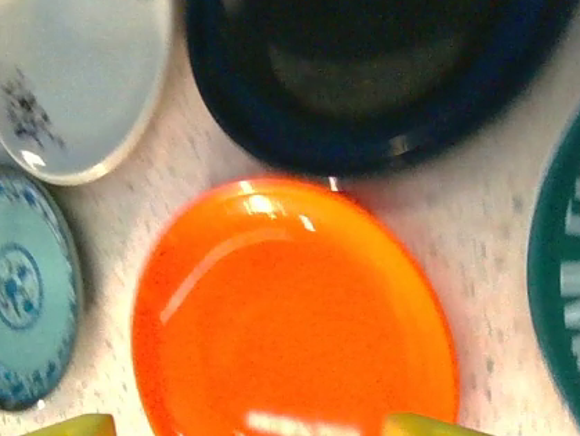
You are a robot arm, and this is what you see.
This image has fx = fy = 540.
1. Out of pixel 348,122 and pixel 132,208, which is closer in?
pixel 348,122
2. Out of pixel 150,427 and pixel 292,305, which is closer in?
pixel 292,305
3. Out of pixel 269,307 and pixel 46,122, which is closer in?
pixel 269,307
4. Please report the distance between the lens and pixel 183,116. [inches] Round it. Digits only.
10
5. How far is it from pixel 150,427 over to pixel 183,116 in inches? Round it. Digits only.
6
6. Find the distance between pixel 348,122 and pixel 269,307. [inches] Round it. Digits only.
3
